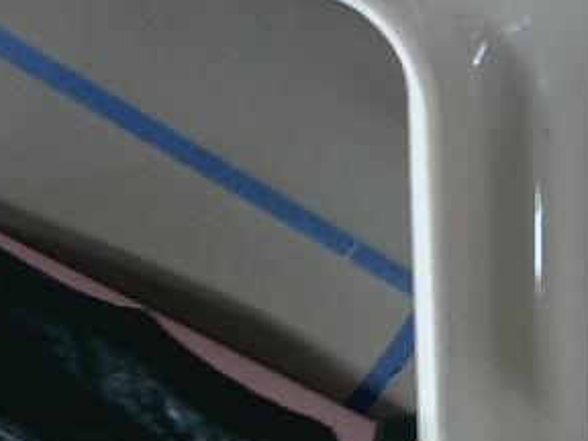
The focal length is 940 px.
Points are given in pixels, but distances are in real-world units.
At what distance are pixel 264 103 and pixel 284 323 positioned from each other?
0.288 ft

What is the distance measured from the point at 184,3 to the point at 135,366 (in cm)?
13.0

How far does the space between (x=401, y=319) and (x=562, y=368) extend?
0.228 metres

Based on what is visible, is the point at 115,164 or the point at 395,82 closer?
the point at 395,82

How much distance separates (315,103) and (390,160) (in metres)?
0.035

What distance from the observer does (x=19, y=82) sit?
36.9 centimetres

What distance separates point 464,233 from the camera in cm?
14.6

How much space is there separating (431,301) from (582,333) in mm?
24

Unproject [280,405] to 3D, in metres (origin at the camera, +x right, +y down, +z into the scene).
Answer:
(-0.005, 0.068, 0.349)

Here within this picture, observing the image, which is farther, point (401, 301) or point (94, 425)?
point (401, 301)

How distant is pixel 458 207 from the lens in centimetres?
14.6

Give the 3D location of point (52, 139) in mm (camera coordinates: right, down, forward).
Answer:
(-89, -30, 374)

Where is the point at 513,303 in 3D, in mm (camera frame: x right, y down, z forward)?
(35, 13, 146)

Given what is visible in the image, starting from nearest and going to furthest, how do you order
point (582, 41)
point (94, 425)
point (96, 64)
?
point (582, 41), point (94, 425), point (96, 64)

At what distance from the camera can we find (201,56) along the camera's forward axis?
13.93 inches

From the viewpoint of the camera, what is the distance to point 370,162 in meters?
0.355

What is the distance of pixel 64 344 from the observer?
353 millimetres

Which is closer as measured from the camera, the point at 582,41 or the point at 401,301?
the point at 582,41

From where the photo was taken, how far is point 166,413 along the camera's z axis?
0.341m

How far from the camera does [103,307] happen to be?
0.360 metres

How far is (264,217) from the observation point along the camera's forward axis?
36.8 centimetres

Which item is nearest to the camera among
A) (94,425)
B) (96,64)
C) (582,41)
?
(582,41)
